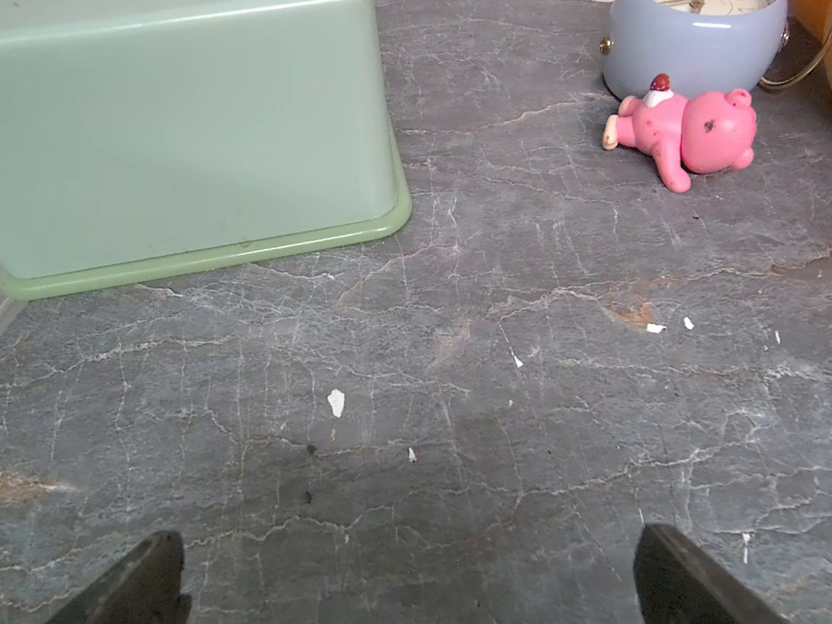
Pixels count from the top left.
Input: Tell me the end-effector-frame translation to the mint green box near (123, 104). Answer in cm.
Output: 10.2 to the left / 7.2 up / 11.4 forward
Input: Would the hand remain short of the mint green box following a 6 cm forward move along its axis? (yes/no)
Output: yes
